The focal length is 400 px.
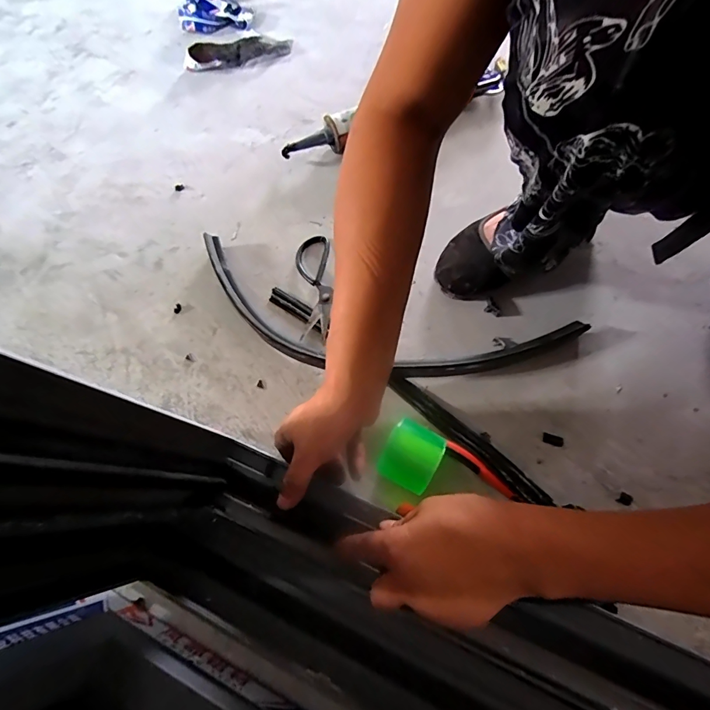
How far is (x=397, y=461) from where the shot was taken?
0.376 meters

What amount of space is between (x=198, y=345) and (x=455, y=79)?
1.278 ft

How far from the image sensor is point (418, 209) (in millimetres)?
330

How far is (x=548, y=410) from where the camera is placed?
0.449 m

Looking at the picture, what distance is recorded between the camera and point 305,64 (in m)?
0.778

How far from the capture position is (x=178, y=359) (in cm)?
49.5

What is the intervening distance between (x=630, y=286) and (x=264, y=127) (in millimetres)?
616

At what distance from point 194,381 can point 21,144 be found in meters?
0.595

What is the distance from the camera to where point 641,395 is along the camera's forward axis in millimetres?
454

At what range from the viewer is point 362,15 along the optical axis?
0.866 metres

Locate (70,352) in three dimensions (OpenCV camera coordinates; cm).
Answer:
(-35.5, -0.3, 50.2)

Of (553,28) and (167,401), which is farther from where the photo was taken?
(167,401)

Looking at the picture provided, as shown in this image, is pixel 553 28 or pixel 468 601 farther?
pixel 468 601

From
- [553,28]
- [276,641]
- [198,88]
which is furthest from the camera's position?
[198,88]

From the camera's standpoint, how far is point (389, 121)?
285mm

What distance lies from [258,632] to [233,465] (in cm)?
14.0

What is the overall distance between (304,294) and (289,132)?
340mm

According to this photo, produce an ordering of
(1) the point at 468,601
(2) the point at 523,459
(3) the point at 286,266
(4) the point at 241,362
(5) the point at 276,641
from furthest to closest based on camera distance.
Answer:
(3) the point at 286,266
(4) the point at 241,362
(2) the point at 523,459
(5) the point at 276,641
(1) the point at 468,601

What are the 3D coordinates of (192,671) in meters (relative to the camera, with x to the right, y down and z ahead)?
(-0.124, 0.240, 0.302)

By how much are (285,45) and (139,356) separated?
0.683 metres

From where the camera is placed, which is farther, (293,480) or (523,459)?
(523,459)

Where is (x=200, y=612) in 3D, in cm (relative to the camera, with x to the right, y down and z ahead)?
(-12.3, 20.6, 31.9)

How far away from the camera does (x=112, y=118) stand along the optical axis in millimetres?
718
